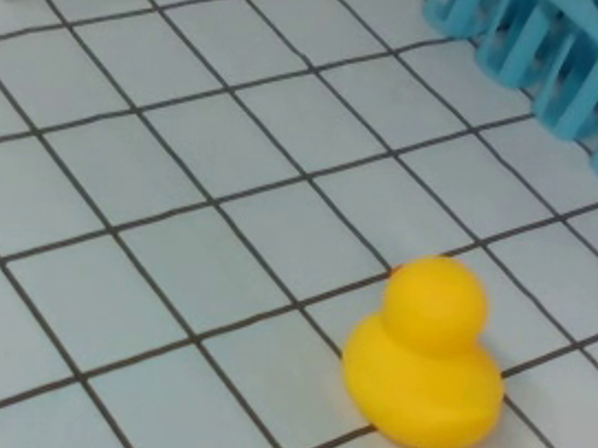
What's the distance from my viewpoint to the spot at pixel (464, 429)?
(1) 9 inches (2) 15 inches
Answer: (2)
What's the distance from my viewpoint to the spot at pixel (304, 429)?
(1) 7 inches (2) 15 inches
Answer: (2)
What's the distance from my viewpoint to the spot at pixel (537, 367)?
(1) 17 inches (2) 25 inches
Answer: (1)
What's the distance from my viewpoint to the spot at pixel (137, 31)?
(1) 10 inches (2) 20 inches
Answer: (2)
